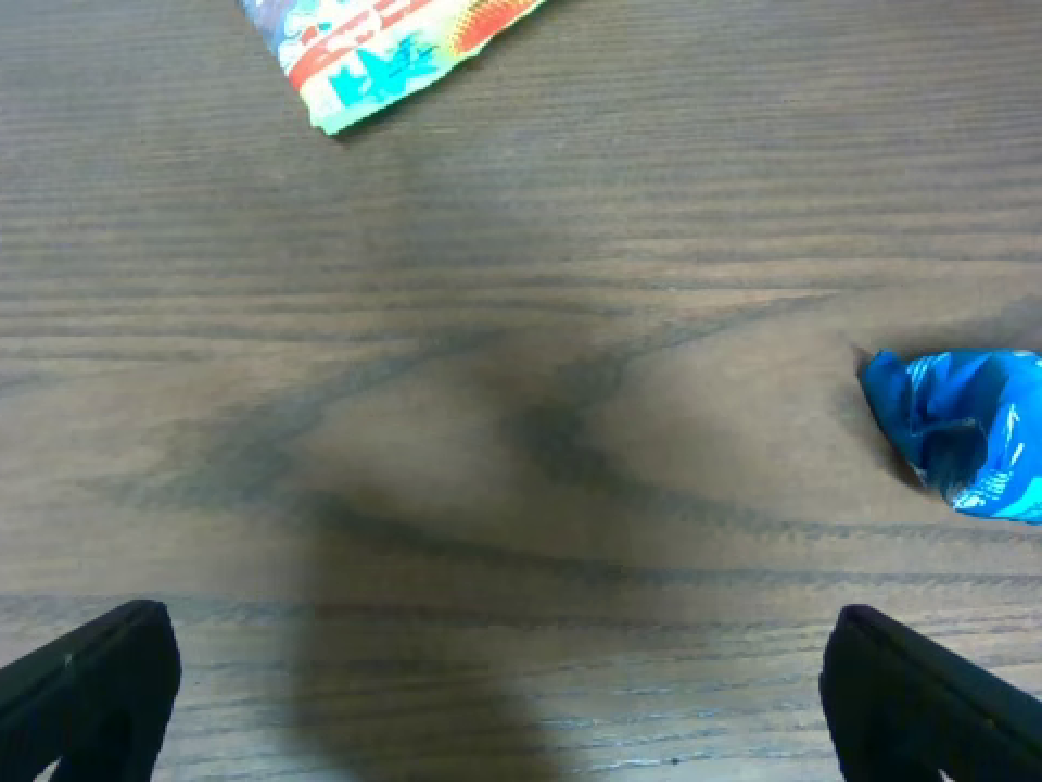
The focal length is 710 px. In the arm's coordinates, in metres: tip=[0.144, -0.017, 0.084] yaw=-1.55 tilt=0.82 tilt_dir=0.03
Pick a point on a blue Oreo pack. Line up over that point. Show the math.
Blue Oreo pack: at (1036, 433)
Spot straight below the gripper: (493, 649)
Gap right in the image ~ 0.128 m
Gap up in the image ~ 0.047 m
Image right, in the arm's axes = (cos(yaw), sin(yaw)) = (cos(-1.55), sin(-1.55)) = (0.021, -1.000)
Image up, in the arm's axes = (-sin(yaw), cos(yaw)) = (1.000, 0.021)
Move = gap right * image right + gap up * image up = 0.128 * (0.021, -1.000) + 0.047 * (1.000, 0.021) = (0.050, -0.127) m
New position = tip + move = (0.144, -0.017) + (0.050, -0.127) = (0.194, -0.144) m
Length of the move = sqrt(0.050**2 + (-0.127)**2) = 0.136 m
Already lined up (within 0.02 m)? 0.136 >= 0.02, so no
